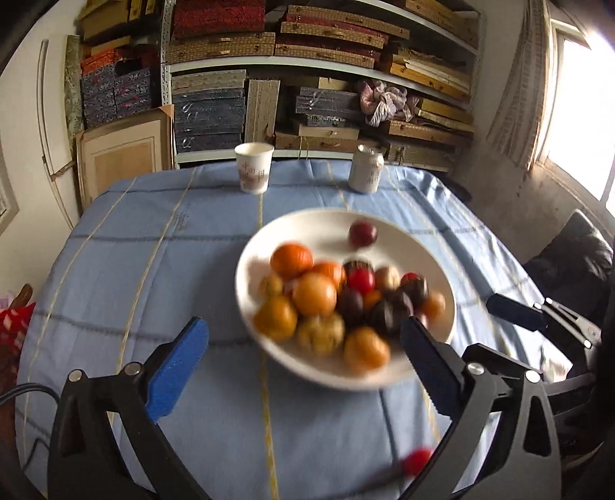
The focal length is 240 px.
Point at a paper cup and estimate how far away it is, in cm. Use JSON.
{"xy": [255, 157], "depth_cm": 36.9}
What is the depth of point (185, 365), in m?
0.080
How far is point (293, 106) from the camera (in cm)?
112.5
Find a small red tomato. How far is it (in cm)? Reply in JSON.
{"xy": [361, 280], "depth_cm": 23.1}
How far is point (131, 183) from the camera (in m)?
0.427
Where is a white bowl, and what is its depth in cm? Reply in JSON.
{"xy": [321, 230], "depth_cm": 33.2}
